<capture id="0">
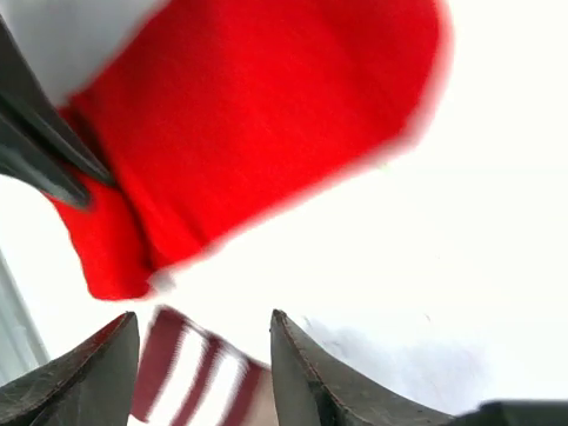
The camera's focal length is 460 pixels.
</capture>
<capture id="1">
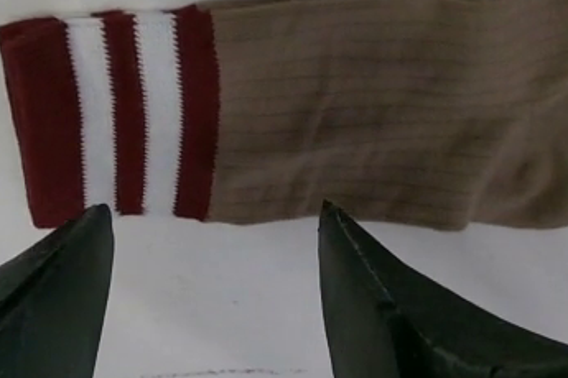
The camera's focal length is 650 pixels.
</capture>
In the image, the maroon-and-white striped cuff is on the left.
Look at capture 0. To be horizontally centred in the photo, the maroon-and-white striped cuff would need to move right.
